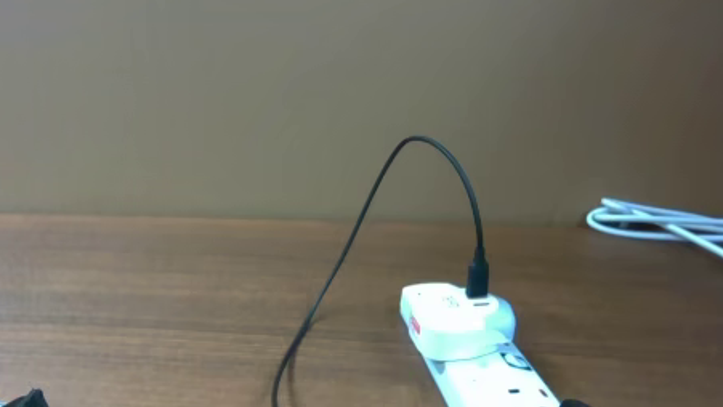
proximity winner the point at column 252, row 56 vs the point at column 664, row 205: The point at column 252, row 56
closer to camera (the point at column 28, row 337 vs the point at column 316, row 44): The point at column 28, row 337
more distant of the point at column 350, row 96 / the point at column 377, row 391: The point at column 350, row 96
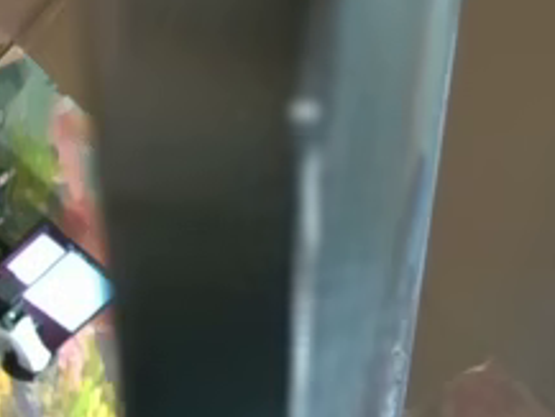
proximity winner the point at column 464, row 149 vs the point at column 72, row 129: The point at column 464, row 149
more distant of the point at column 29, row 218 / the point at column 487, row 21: The point at column 29, row 218
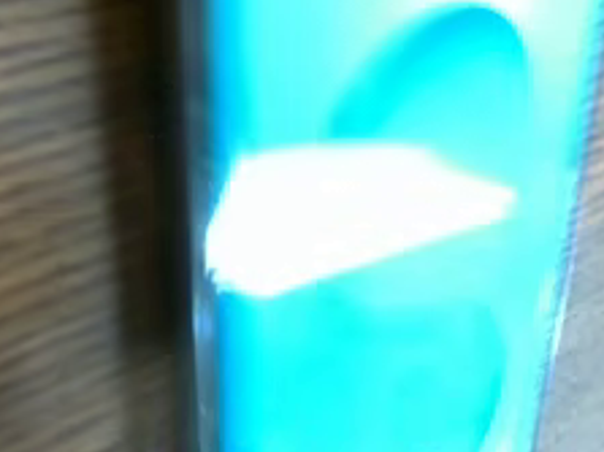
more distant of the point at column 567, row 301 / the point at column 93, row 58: The point at column 567, row 301
